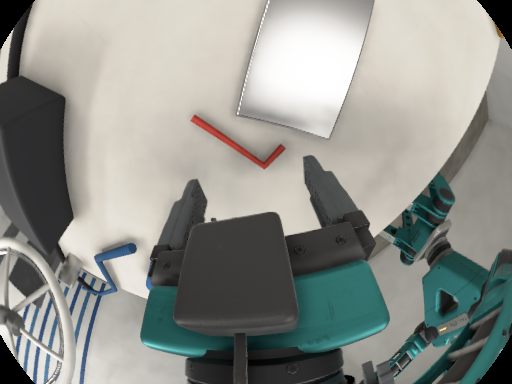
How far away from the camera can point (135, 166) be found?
0.181 meters

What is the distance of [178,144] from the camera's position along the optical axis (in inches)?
6.72

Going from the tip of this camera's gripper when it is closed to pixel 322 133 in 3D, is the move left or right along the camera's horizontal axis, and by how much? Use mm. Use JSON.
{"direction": "right", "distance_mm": 71}

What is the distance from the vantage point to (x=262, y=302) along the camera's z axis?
0.034 metres

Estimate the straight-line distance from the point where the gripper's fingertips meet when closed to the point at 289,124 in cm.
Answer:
6.4

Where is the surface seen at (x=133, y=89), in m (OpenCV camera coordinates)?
(-0.124, -0.104, 0.127)

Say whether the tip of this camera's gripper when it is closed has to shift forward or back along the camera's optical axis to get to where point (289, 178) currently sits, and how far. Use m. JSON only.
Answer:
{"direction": "forward", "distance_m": 0.047}

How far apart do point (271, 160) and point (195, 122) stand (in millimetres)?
86

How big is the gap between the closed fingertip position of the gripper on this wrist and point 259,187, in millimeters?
54

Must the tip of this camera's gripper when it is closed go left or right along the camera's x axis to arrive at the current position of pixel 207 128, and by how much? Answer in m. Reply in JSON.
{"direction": "left", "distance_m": 0.042}

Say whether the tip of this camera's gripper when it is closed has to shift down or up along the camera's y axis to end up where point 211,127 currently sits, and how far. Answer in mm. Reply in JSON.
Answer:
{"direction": "up", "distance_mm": 51}

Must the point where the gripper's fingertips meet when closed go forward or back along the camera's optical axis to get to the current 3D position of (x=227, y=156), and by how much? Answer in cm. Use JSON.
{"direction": "forward", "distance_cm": 2.6}

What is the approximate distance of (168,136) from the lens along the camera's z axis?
0.164 metres

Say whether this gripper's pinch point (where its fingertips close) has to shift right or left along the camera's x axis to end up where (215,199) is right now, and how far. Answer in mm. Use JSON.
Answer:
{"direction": "left", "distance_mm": 47}

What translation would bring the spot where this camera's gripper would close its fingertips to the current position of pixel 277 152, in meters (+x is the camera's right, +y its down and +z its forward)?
(0.026, -0.029, 0.018)

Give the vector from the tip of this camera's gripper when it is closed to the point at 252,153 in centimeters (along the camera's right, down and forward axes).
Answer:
(0.0, -3.0, 2.6)

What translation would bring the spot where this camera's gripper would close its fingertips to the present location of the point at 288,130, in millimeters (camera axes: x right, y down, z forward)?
(37, -52, 12)

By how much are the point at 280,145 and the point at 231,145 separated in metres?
0.049

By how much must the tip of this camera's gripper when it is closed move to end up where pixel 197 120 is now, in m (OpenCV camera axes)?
(-0.051, -0.056, -0.007)
